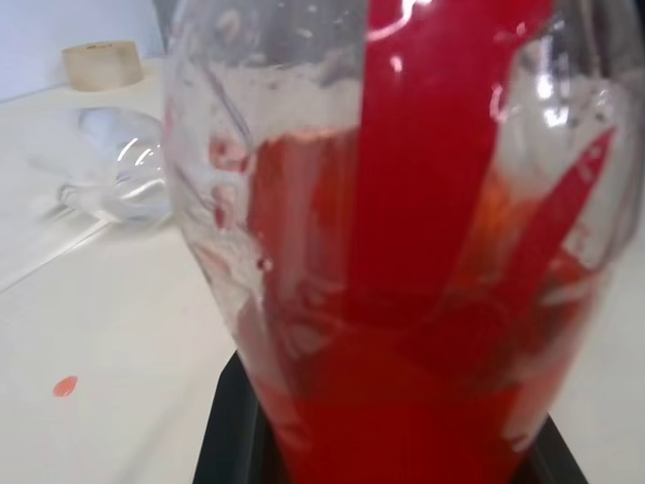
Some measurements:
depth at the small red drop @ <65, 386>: 17.6 centimetres
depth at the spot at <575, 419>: 15.5 centimetres
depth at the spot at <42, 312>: 21.7 centimetres
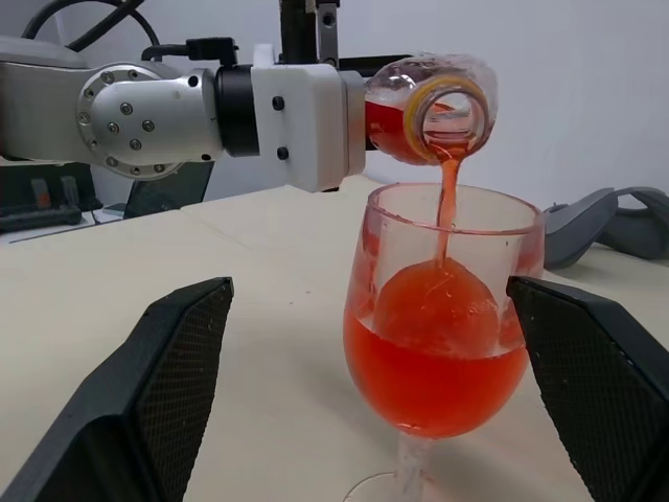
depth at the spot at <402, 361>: 13.9 centimetres
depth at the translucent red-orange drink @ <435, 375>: 13.6 centimetres
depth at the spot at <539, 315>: 8.9 centimetres
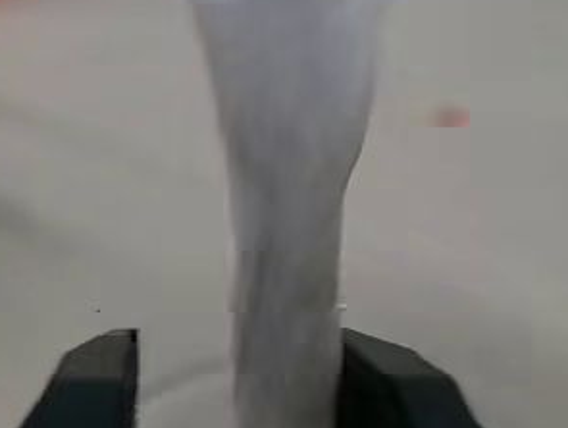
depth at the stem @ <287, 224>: 7.7 centimetres
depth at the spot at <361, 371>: 8.0 centimetres
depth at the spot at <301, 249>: 7.8 centimetres
